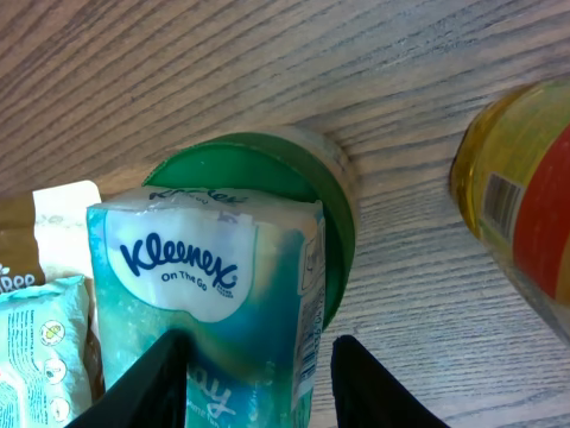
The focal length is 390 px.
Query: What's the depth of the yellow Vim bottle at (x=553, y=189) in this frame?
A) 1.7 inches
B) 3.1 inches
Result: B
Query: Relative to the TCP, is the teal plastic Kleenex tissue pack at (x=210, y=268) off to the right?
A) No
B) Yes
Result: A
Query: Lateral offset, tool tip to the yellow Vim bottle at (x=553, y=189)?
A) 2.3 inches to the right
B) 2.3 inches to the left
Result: A
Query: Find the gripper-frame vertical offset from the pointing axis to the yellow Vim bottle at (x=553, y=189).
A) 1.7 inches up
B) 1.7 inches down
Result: A
